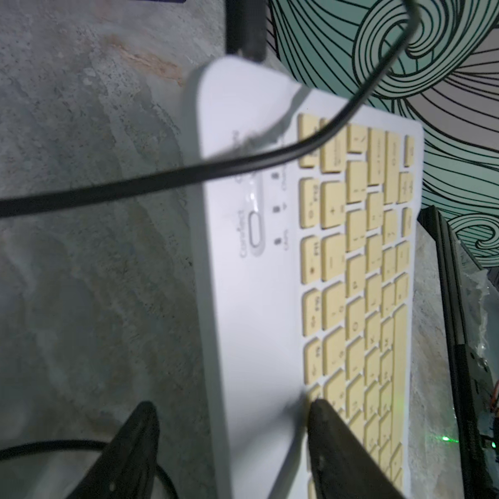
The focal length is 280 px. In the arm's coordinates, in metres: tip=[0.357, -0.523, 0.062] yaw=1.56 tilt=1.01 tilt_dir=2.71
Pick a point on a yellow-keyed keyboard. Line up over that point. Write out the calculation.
Yellow-keyed keyboard: pixel (269, 302)
Spot straight below the gripper: (230, 412)
Gap right in the image ≈ -0.011 m (as if seen from straight overhead; perspective puts the point's pixel right of the landing spot)
Gap up in the image ≈ 0.027 m
Image right, in the arm's axes = (cos(yaw), sin(yaw)) = (cos(1.56), sin(1.56)) = (0.011, 1.000)
Image up, in the arm's axes = (-sin(yaw), cos(yaw)) = (-1.000, 0.011)
Move = gap right × image right + gap up × image up = -0.011 × (0.011, 1.000) + 0.027 × (-1.000, 0.011) = (-0.027, -0.011) m
Target = tip + move = (0.357, -0.523) + (-0.027, -0.011) = (0.330, -0.534) m
Length of the move = √((-0.027)² + (-0.011)²) = 0.029 m
Lined up before the move (within 0.02 m)? 0.029 ≥ 0.02, so no
